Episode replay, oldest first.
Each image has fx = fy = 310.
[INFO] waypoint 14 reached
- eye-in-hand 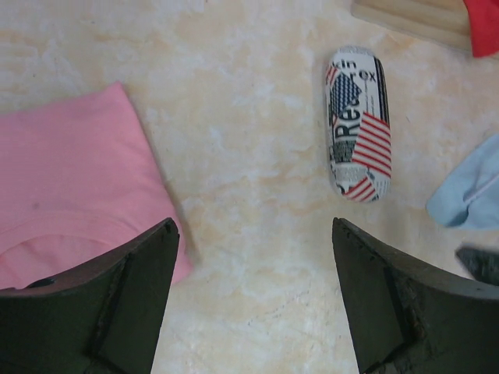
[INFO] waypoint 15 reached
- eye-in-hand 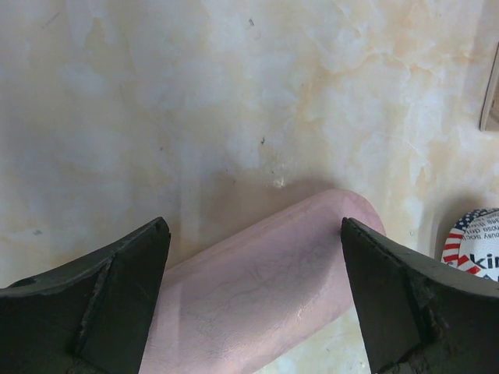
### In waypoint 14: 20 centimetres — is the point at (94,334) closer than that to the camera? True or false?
True

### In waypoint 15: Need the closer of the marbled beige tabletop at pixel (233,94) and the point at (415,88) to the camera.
The marbled beige tabletop at pixel (233,94)

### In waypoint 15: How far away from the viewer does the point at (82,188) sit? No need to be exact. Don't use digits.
Fourteen centimetres

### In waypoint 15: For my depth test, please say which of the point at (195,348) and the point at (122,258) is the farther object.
The point at (195,348)

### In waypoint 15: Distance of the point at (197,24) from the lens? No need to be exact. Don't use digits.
Fourteen centimetres

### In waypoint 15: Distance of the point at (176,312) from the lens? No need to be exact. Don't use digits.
Thirteen centimetres

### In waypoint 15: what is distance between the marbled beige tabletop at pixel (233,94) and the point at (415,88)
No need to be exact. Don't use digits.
Twelve centimetres

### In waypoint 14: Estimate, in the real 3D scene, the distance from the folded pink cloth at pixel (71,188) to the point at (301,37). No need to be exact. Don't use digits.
Twenty-eight centimetres

